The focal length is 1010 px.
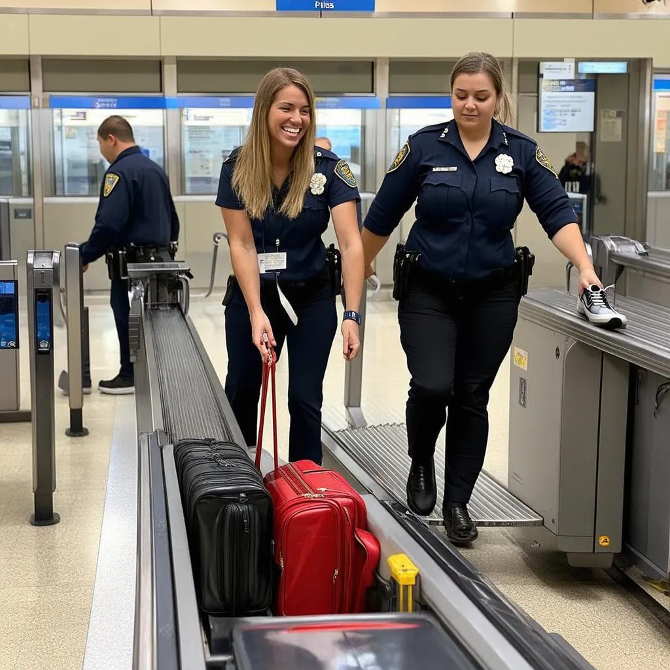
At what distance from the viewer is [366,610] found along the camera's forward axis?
232 cm

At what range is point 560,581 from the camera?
352 cm

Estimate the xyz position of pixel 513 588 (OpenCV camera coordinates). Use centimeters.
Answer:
(61, 86, 344)

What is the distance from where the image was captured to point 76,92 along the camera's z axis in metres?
10.8

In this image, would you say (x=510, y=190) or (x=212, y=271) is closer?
(x=510, y=190)

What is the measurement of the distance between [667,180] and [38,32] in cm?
711

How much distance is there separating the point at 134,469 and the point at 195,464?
245 centimetres

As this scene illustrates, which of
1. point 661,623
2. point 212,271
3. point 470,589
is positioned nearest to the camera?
point 470,589

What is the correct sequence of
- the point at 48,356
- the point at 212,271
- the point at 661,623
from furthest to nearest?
1. the point at 212,271
2. the point at 48,356
3. the point at 661,623

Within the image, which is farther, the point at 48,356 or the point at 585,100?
the point at 585,100

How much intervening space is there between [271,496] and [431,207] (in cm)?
129

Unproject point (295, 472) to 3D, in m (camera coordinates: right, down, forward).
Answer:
(-0.10, 0.34, 2.50)

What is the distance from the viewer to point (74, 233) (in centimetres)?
1104

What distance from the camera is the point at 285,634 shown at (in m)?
1.80

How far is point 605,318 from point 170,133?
8536 mm

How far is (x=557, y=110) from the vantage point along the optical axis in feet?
37.2

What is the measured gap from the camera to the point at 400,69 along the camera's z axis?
1118cm

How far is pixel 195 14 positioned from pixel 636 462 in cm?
862

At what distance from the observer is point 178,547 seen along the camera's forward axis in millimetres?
2104

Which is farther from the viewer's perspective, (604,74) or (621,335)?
(604,74)

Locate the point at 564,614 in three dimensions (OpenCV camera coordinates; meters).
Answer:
(0.73, 0.89, 3.23)

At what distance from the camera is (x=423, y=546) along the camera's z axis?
2.16m

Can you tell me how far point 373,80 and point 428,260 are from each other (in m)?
8.29
